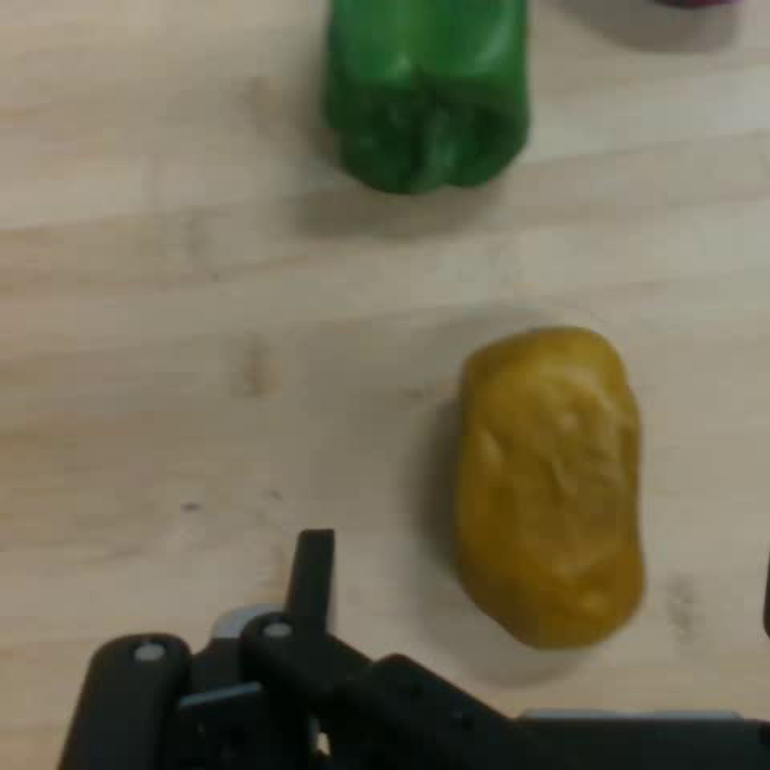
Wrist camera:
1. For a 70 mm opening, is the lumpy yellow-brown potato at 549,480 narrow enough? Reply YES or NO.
YES.
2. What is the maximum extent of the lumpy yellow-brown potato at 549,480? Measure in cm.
Approx. 9.3 cm.
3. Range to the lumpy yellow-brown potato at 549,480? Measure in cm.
Approx. 27.1 cm.
